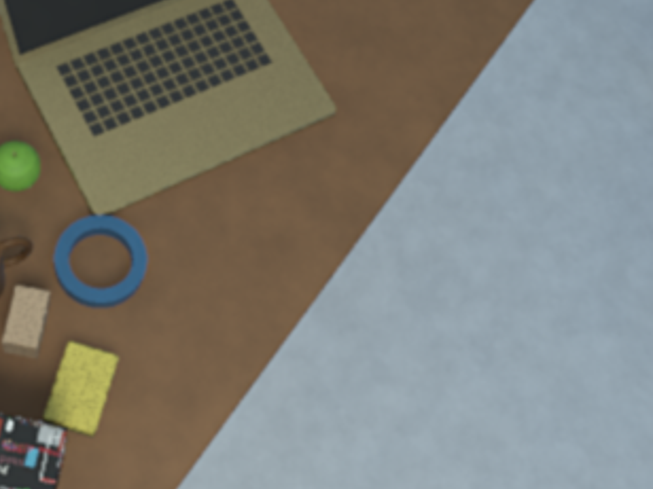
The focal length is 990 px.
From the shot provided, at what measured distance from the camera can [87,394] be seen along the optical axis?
3.550 ft

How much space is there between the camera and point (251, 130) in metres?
1.264

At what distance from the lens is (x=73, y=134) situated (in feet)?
3.933

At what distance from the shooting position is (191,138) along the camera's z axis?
1.238 m

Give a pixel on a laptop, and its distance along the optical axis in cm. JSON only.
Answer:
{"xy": [145, 15], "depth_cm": 128.3}

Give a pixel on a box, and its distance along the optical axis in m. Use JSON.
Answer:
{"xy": [11, 460], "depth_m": 0.913}

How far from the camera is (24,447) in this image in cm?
92.0

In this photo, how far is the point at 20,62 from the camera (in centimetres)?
121.4

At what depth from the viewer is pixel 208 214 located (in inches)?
48.08
